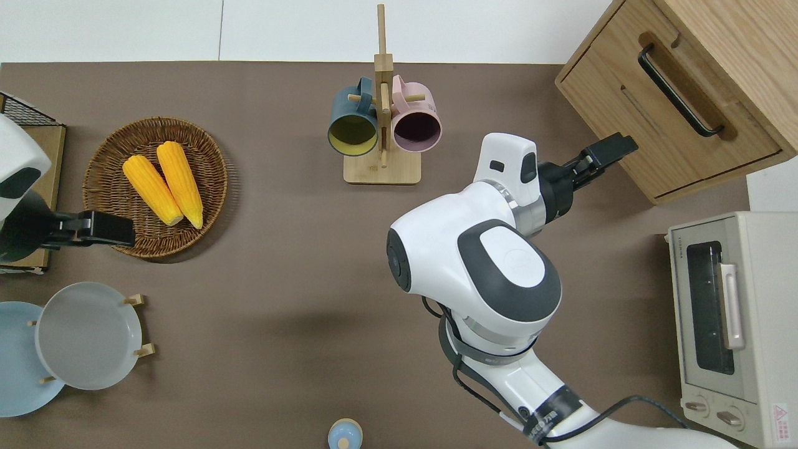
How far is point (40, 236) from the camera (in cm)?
41.1
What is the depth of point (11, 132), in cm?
35.7
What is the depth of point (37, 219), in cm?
40.3
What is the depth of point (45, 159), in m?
0.362
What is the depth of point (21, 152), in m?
0.352
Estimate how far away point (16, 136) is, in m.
0.357
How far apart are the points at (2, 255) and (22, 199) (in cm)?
5.4
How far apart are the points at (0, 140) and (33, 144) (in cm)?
2.1
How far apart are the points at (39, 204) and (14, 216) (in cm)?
3.5
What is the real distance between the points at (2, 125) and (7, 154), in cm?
3.0
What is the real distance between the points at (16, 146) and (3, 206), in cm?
5.0
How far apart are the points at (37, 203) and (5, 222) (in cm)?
3.7
